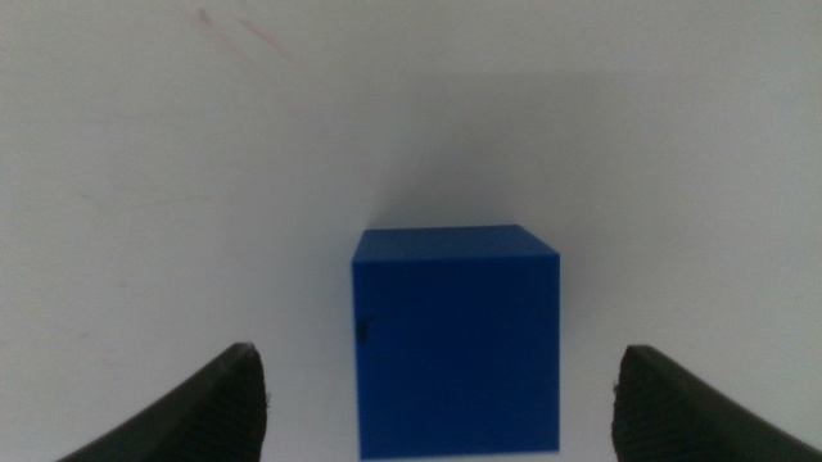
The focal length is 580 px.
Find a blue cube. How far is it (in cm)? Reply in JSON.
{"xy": [457, 284], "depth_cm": 13.9}
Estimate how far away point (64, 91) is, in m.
0.180
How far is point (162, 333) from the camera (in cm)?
19.2
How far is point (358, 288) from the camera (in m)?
0.140
